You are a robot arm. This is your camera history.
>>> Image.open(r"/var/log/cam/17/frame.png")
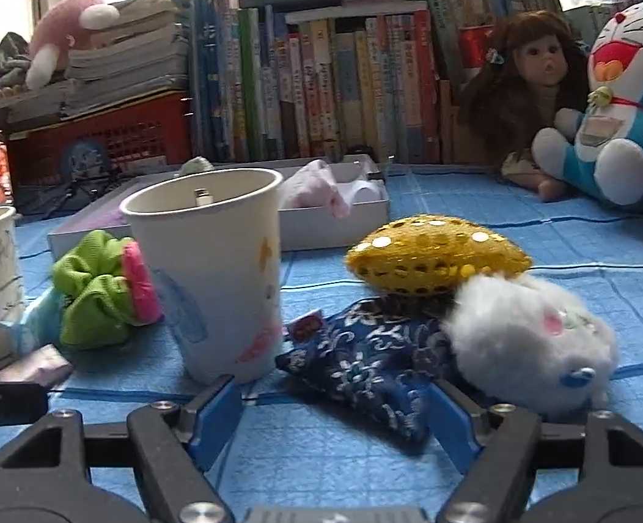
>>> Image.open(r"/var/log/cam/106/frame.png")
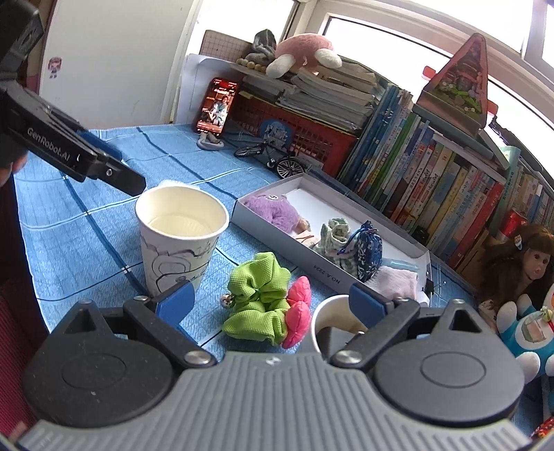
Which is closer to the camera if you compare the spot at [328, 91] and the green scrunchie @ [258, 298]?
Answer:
the green scrunchie @ [258, 298]
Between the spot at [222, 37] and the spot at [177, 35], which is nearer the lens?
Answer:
the spot at [177, 35]
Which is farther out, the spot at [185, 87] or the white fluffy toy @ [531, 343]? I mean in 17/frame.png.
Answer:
the spot at [185, 87]
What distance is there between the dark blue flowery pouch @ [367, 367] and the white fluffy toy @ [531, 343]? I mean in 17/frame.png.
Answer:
65mm
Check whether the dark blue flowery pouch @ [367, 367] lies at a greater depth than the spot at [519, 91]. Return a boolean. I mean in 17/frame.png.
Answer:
false
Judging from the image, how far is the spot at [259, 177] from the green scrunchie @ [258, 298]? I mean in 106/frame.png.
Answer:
303mm
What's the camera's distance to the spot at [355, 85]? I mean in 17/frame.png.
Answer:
639mm
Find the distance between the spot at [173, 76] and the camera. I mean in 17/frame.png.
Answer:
585mm
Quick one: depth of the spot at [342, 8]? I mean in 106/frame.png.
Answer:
623mm
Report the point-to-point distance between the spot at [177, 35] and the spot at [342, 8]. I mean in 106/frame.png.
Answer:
562mm
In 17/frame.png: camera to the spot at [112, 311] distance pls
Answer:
224mm
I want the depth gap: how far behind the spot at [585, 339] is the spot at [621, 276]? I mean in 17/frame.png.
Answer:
113mm
